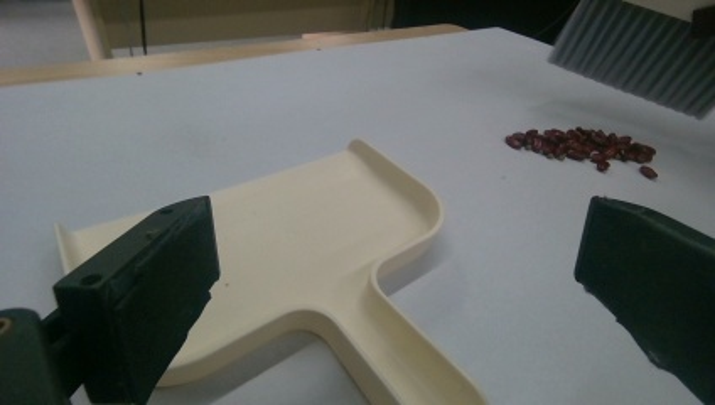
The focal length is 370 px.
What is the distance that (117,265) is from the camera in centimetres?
6.0

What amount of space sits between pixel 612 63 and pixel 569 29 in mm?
52

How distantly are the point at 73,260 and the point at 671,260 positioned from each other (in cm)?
20.9

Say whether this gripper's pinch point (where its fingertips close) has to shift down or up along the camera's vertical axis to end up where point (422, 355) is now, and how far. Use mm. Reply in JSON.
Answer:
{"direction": "down", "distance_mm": 60}

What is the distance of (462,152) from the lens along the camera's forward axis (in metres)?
0.290

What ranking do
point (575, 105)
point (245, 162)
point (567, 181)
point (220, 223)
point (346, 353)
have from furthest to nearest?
1. point (575, 105)
2. point (567, 181)
3. point (245, 162)
4. point (220, 223)
5. point (346, 353)

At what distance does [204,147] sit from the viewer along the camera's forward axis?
9.94 inches

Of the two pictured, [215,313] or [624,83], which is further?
[624,83]

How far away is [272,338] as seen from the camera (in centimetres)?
15.0

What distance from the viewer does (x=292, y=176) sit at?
0.773 feet

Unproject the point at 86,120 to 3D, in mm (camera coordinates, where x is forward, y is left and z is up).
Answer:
(259, 193, 59)

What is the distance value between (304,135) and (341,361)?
0.181 m

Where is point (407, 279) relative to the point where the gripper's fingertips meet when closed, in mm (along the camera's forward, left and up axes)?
(73, -15, -37)

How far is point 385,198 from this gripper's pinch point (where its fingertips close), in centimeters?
11.7

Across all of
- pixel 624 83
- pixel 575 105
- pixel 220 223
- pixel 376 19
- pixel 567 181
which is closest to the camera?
pixel 220 223

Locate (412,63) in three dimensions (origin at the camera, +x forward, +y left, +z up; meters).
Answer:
(0.447, -0.067, 0.170)

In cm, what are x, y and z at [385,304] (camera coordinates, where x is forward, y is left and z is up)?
(15.8, -1.2, -4.4)

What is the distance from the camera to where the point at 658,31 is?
1.044ft

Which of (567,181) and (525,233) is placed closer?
(525,233)

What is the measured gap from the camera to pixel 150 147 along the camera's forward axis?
0.244 metres

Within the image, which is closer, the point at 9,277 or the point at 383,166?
the point at 9,277

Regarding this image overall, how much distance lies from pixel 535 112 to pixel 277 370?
1.158ft

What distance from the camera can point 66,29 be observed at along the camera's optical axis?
2102mm

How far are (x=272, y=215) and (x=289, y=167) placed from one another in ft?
0.166

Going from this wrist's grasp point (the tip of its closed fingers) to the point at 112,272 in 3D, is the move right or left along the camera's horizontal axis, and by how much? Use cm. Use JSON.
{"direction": "left", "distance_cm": 4.9}

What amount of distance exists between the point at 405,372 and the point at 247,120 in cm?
22.2

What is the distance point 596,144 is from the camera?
32.4cm
